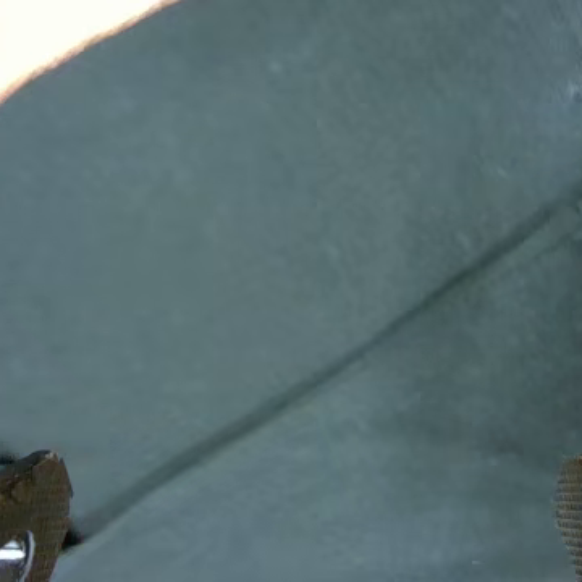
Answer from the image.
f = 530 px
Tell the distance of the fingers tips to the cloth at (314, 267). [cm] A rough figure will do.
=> The cloth at (314, 267) lies roughly 16 centimetres from the fingertips.
